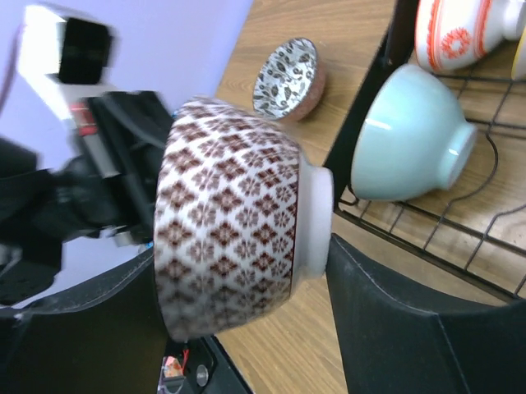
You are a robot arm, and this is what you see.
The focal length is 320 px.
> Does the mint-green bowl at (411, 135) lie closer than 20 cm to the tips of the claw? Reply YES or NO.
YES.
